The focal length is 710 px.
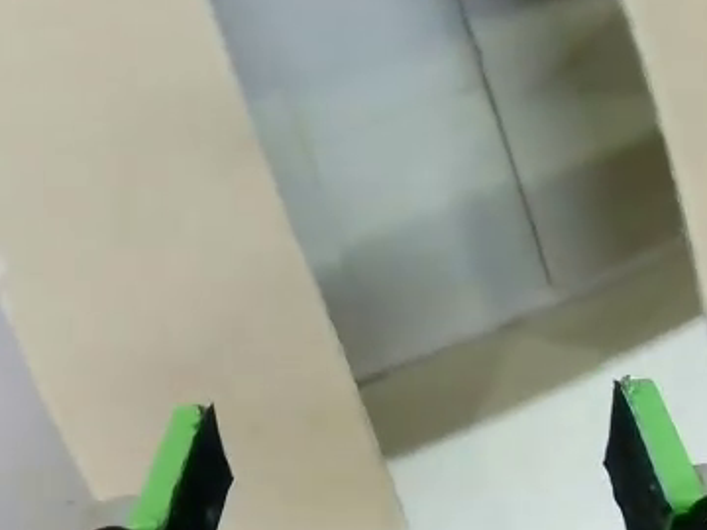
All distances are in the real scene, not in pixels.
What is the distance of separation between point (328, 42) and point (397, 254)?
0.113 meters

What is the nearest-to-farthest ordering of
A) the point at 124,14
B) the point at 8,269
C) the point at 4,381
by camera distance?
the point at 124,14 → the point at 8,269 → the point at 4,381

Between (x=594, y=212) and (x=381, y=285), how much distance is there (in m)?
0.123

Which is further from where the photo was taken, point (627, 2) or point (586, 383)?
point (586, 383)

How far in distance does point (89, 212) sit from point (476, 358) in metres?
0.203

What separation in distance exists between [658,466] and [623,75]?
0.306 meters

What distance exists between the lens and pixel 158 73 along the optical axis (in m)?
0.194

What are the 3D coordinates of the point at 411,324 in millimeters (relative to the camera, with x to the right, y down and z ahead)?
(30, 31, 369)

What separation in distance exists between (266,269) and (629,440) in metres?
0.115

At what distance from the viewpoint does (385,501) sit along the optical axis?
0.215m

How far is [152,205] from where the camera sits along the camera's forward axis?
0.683 ft

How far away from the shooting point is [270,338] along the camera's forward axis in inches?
8.26

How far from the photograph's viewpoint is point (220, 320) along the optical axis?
0.700ft

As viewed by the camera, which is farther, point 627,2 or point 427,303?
point 427,303

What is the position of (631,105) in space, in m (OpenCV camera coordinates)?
(0.154, -0.087, 0.367)

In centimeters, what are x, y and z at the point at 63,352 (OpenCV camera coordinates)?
(-10.3, 3.3, 24.1)

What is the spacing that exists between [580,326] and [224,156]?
21.1 centimetres

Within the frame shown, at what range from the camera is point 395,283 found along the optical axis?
14.38 inches

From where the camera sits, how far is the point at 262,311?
208 millimetres

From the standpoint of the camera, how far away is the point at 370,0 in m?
0.340

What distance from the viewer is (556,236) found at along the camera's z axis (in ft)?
1.223

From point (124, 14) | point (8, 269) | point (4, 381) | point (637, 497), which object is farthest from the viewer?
point (4, 381)
